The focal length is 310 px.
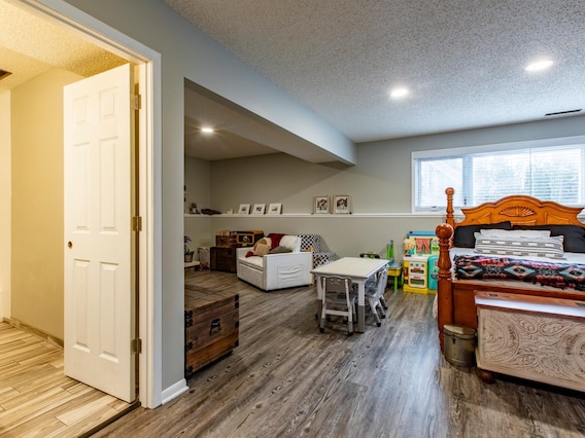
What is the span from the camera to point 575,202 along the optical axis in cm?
443

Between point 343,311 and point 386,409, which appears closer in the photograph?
point 386,409

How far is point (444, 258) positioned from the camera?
2756 mm

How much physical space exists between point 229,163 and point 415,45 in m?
5.54

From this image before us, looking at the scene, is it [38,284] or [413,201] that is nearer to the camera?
[38,284]

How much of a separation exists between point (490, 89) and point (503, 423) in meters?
3.11

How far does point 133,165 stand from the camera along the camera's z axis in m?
1.87

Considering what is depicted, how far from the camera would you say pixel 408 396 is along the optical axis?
6.77 ft

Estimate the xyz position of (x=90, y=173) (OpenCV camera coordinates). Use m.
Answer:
(-1.37, -0.31, 2.04)

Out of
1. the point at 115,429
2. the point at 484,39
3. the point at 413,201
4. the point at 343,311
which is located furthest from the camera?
the point at 413,201

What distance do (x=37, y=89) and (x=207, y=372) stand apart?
9.69 ft

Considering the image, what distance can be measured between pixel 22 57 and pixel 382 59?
9.75 ft

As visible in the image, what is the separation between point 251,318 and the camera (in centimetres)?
359

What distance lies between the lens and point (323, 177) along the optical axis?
6156 millimetres

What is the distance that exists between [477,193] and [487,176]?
0.30m

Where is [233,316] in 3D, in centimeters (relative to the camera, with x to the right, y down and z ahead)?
(-51, 82, 260)

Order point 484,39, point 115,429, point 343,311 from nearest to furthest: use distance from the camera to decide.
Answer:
point 115,429 < point 484,39 < point 343,311

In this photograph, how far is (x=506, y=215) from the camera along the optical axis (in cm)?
453

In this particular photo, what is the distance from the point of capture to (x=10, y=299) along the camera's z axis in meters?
3.06

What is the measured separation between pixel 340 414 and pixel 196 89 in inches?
94.1

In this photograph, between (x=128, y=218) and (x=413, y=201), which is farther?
(x=413, y=201)

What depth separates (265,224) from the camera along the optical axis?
22.4 feet

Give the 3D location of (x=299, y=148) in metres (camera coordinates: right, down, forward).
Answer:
(0.09, -1.02, 4.47)
